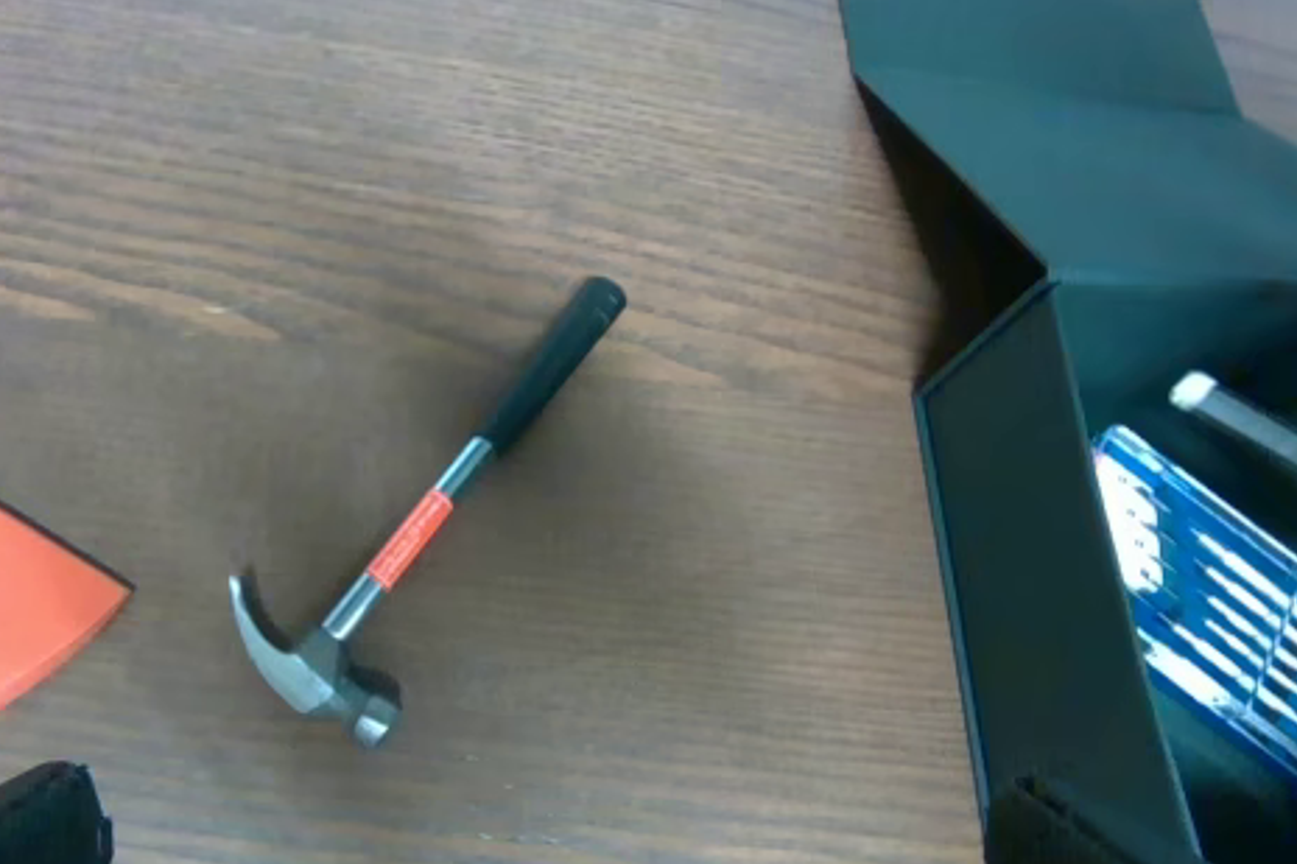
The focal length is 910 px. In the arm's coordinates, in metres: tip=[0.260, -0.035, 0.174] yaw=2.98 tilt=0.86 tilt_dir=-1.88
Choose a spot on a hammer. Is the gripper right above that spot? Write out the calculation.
Hammer: at (437, 507)
Where the gripper would land: (439, 852)
Offset right in the picture ~ -0.007 m
Offset up in the picture ~ 0.102 m
Picture right, in the arm's axes = (cos(yaw), sin(yaw)) = (cos(2.98), sin(2.98)) = (-0.987, 0.161)
Picture up, in the arm's axes = (-sin(yaw), cos(yaw)) = (-0.161, -0.987)
Move = offset right * picture right + offset up * picture up = -0.007 * (-0.987, 0.161) + 0.102 * (-0.161, -0.987) = (-0.010, -0.102) m
Goal = tip + move = (0.260, -0.035) + (-0.010, -0.102) = (0.250, -0.137) m
Distance to move = sqrt((-0.010)**2 + (-0.102)**2) = 0.102 m
Lined up (within 0.02 m)? 0.102 >= 0.02, so no
